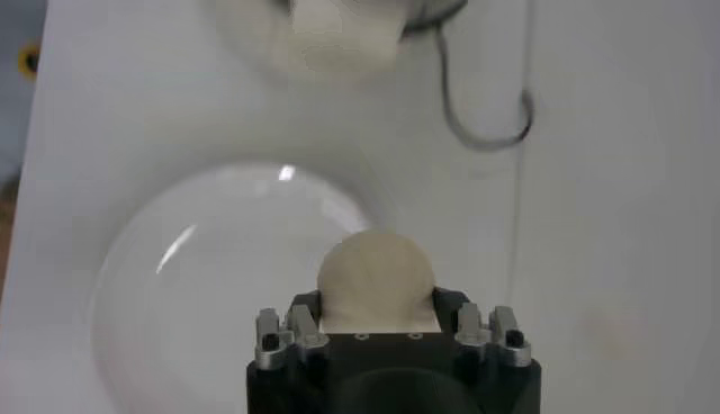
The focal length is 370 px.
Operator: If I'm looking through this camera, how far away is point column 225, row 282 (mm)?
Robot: Depth: 405 mm.
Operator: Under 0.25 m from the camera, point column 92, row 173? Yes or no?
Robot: No
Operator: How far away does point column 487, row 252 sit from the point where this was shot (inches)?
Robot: The camera is 21.3 in from point column 487, row 252.
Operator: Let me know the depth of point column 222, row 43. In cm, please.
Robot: 41.5 cm, roughly.
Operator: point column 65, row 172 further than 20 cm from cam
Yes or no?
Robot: Yes
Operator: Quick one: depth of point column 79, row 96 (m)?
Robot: Somewhere near 0.366 m.
